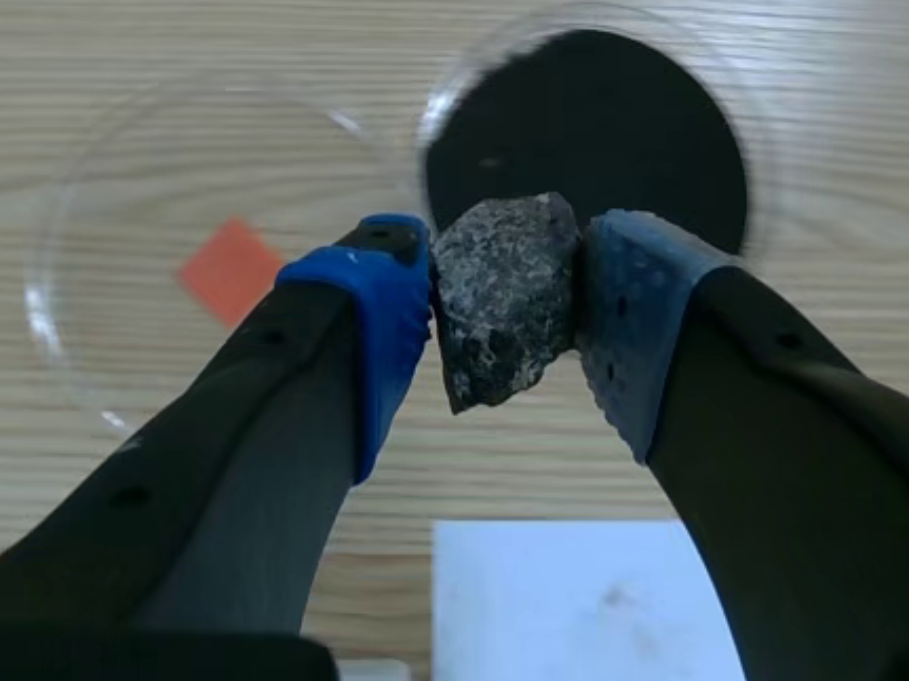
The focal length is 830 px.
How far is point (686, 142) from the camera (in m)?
0.22
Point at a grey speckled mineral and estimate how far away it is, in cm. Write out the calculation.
Location: (496, 281)
Endpoints: (436, 309), (574, 295)
Size in pixels = sqrt((574 - 436)^2 + (309 - 295)^2) = 139 px
Physical size ≈ 2.3 cm
Depth = focal length * physical size / size in pixels = 830 * 2.3 / 139 = 13.7 cm
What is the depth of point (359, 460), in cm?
12.5
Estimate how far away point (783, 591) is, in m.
0.10
